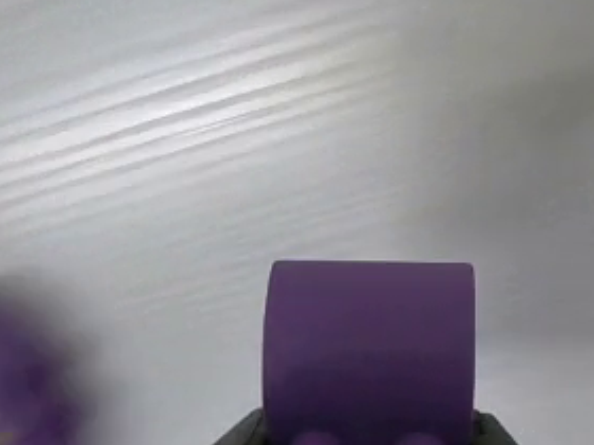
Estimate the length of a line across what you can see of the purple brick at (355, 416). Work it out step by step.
Physical span ≈ 3.0 cm
Endpoints: (266, 415), (472, 418)
Span in the image = √((472 − 266)² + (418 − 415)²) = 206 px
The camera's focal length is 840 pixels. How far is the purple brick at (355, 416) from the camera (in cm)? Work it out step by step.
Distance from the camera = focal length × physical span / span in the image = 840 × 3.0 / 206 = 12.2 cm
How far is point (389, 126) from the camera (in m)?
0.185
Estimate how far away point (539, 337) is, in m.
0.204
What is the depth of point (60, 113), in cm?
18.9
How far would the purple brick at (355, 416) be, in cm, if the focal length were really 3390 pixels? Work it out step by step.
Distance from the camera = focal length × physical span / span in the image = 3390 × 3.0 / 206 = 49.4 cm
